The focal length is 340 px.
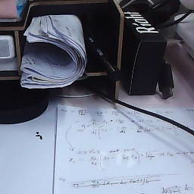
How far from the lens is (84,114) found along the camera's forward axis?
44.7 centimetres

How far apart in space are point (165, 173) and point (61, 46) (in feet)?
0.586

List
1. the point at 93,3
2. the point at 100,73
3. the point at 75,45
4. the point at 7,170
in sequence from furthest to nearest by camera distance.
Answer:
the point at 93,3 > the point at 100,73 > the point at 75,45 > the point at 7,170

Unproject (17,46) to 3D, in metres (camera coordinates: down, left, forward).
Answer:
(-0.063, 0.099, 0.428)

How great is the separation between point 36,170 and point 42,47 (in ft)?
0.538

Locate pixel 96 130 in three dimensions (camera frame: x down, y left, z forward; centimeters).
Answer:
(4.1, 0.0, 41.4)

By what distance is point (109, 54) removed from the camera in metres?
0.479

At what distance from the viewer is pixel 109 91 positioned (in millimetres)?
493

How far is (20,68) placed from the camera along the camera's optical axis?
441 millimetres

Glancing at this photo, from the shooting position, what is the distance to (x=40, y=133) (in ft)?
1.328

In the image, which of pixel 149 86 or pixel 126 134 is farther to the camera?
pixel 149 86

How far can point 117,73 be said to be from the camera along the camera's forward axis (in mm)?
427

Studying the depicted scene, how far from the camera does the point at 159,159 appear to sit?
371mm

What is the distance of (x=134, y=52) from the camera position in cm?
47.2

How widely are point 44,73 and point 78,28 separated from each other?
8.2cm

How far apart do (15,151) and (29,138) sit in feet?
0.093

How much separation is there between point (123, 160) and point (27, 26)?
8.75 inches

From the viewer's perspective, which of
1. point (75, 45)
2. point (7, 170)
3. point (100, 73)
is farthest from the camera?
point (100, 73)

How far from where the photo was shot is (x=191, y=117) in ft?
1.477

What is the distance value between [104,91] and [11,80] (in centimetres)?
13.3

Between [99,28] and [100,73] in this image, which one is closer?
[100,73]

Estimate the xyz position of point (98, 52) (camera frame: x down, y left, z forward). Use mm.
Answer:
(-60, -1, 467)
